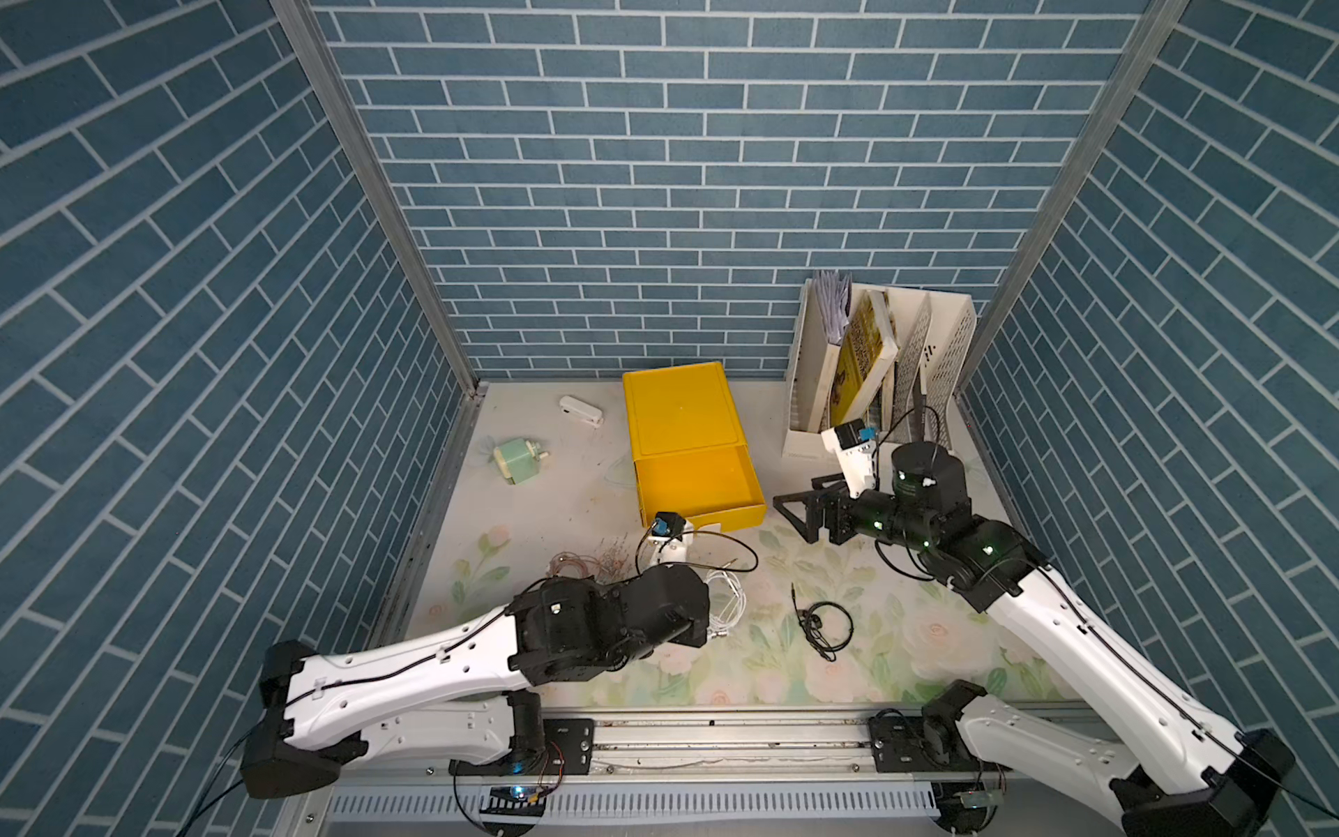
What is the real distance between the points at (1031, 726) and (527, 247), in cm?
107.3
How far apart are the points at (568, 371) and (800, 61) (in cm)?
79.2
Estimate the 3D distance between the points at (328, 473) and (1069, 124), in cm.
130.3
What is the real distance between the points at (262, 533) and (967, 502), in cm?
86.0
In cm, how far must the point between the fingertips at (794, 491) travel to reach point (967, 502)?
23.0
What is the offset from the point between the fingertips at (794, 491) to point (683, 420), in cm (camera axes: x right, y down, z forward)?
-16.0, -10.2, 15.4
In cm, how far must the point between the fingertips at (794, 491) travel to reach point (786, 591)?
28.1
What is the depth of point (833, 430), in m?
0.639
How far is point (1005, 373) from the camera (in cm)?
110.0
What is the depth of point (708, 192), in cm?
92.0
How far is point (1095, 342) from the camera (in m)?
0.853
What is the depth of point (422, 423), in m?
1.073
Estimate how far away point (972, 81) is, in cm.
79.2
